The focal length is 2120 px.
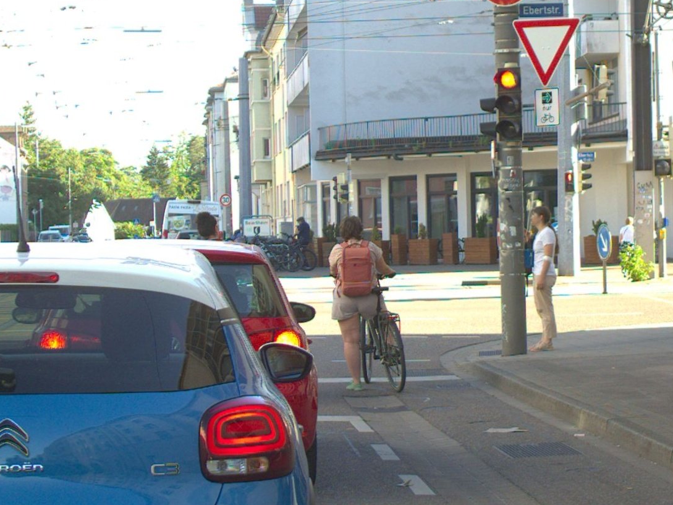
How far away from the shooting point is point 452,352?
998 inches

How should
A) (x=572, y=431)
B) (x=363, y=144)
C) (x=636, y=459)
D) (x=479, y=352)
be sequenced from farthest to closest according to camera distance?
(x=363, y=144) → (x=479, y=352) → (x=572, y=431) → (x=636, y=459)

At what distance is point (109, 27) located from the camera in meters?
41.0

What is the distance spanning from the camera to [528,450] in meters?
14.7

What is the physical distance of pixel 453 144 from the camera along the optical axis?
6740 centimetres

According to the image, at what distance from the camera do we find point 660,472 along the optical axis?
1316 centimetres

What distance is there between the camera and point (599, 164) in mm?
58473

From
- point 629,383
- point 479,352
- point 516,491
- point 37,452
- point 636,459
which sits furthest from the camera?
point 479,352

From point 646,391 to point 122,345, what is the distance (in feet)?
39.8

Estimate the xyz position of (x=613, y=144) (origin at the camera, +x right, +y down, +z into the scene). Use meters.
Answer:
(8.37, -3.23, 64.09)

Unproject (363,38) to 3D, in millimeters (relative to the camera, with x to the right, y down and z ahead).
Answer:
(937, -7423, 74098)

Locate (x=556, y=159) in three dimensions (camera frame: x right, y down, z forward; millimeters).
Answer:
(7114, -3003, 68570)

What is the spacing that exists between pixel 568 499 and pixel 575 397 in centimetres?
534

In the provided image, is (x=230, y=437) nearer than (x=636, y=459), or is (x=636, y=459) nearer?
(x=230, y=437)

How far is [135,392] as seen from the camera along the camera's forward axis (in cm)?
569

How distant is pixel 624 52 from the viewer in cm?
6630

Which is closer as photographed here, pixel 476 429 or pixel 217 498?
pixel 217 498

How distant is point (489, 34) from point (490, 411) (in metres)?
57.1

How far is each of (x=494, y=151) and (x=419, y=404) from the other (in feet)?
158

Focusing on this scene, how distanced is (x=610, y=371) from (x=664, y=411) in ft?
13.9

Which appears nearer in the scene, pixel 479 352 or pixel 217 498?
pixel 217 498

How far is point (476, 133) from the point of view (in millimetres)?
74214

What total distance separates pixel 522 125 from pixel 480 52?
115 inches
